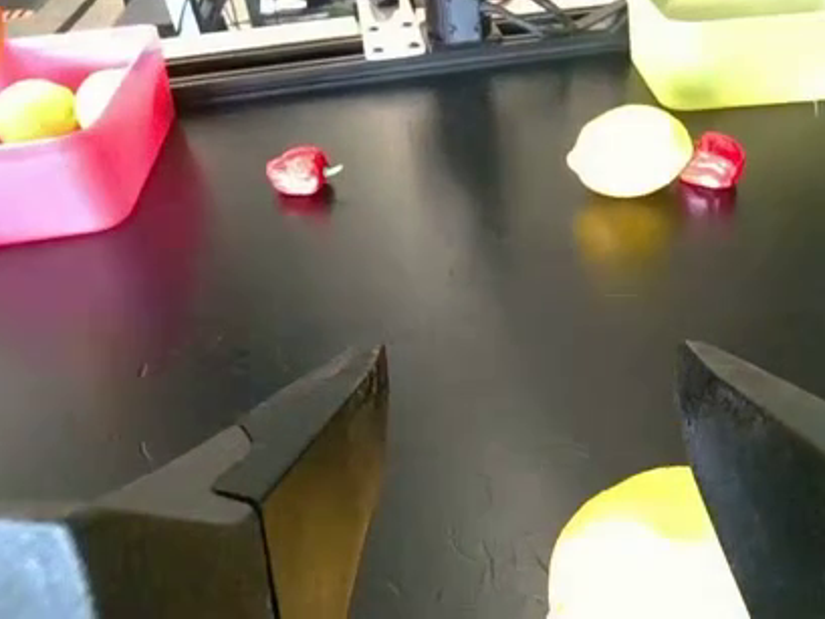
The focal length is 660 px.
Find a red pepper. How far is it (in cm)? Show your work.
Pixel: (299, 172)
Opposite edges: (278, 192), (321, 149)
Size in pixels = √((321 − 278)² + (192 − 149)²) = 61 px
Real size ≈ 3.8 cm
Depth = focal length × real size / size in pixels = 660 × 3.8 / 61 = 41.1 cm
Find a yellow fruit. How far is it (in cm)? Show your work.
Pixel: (630, 156)
Opposite edges: (593, 188), (666, 115)
Size in pixels = √((666 − 593)² + (188 − 115)²) = 103 px
Real size ≈ 5.7 cm
Depth = focal length × real size / size in pixels = 660 × 5.7 / 103 = 36.5 cm
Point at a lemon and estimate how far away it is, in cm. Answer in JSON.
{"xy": [35, 107], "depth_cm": 44.8}
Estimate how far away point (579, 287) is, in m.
0.332
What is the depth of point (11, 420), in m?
0.287
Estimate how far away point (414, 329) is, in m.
0.315
